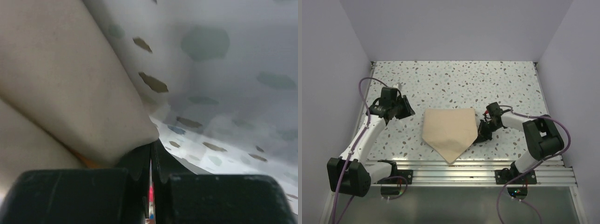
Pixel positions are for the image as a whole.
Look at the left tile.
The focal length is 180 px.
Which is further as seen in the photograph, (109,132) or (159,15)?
(109,132)

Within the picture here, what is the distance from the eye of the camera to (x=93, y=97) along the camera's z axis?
8.9cm

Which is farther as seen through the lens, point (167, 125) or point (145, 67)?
point (167, 125)

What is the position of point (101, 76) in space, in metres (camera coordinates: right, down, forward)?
(-0.025, -0.019, 0.089)

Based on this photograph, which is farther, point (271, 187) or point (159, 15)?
point (159, 15)

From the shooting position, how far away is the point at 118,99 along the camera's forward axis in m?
0.097

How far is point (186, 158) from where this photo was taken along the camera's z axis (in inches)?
8.37

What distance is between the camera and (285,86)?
60 mm

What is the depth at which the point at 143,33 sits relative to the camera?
0.255 ft

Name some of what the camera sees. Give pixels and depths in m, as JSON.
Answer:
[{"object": "pack", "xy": [60, 79], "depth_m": 0.080}]

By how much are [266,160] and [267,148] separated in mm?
17

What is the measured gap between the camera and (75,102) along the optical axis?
0.085m

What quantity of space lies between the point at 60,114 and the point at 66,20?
1.58 inches

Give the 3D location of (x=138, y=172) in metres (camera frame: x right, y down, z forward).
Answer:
(-0.006, 0.023, 0.072)

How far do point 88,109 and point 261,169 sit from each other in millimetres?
118

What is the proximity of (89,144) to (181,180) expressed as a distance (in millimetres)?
71

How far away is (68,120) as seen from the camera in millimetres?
85

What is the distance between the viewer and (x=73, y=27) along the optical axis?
0.077 metres
